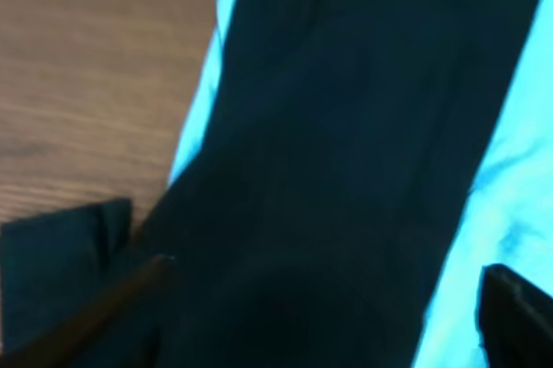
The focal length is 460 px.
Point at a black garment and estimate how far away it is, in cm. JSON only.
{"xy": [300, 222], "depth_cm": 24.8}
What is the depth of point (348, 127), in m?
0.259
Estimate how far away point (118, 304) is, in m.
0.070
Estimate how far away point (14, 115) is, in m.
0.311
